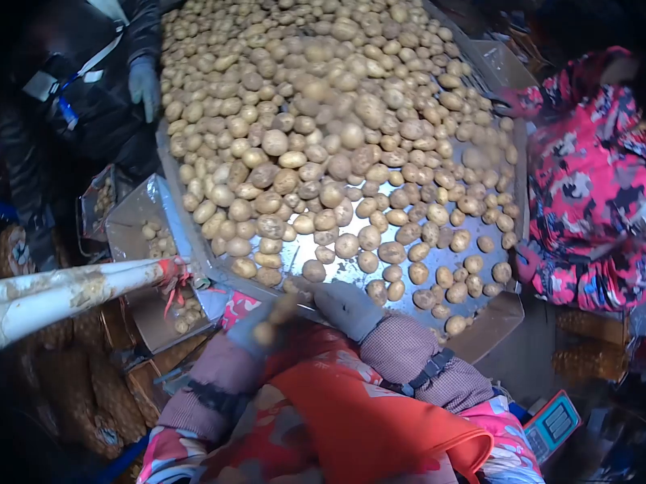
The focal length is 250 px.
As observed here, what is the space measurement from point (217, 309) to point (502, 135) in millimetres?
906

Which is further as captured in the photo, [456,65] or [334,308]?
[456,65]

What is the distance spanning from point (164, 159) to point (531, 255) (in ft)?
3.050

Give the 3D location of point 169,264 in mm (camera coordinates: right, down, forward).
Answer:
(-249, 36, 343)

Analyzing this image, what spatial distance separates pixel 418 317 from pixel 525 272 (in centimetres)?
30.0

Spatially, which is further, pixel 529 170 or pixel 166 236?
pixel 166 236

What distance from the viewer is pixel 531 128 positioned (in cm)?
51.5

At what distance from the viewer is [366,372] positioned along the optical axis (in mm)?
354

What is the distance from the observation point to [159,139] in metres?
0.502

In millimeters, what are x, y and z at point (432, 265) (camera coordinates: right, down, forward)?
(259, 56, 551)

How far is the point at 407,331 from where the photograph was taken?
1.168 feet

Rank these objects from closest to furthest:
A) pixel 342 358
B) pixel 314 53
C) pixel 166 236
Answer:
pixel 342 358, pixel 314 53, pixel 166 236

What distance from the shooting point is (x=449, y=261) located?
55.4cm

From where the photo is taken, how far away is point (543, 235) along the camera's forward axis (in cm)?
45.2

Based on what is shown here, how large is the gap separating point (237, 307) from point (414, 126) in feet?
1.867

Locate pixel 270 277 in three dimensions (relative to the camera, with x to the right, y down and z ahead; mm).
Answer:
(-112, 73, 513)

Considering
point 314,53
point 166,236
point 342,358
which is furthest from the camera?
point 166,236

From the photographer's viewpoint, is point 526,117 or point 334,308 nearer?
point 334,308

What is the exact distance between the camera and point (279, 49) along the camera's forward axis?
47.0cm

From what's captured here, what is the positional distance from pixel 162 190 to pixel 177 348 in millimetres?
741

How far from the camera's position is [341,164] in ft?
1.505

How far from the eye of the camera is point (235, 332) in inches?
15.91

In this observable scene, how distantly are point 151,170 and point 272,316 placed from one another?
0.831 metres
